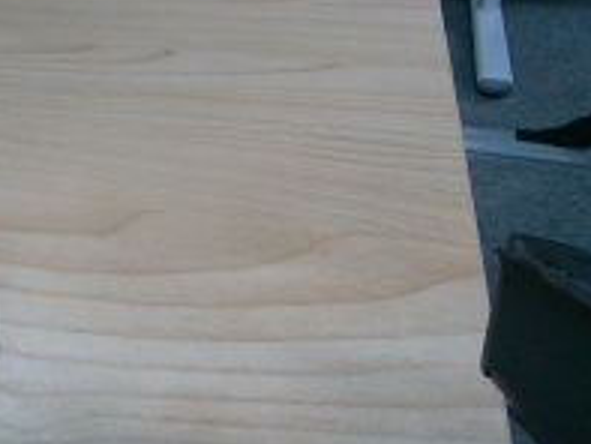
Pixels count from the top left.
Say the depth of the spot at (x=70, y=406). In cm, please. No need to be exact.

14

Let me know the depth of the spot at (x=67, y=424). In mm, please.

133

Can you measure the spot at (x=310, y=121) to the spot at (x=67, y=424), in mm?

135

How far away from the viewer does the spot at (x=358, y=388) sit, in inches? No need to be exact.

6

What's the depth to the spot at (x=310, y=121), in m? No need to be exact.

0.23

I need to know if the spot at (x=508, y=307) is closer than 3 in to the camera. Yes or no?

No

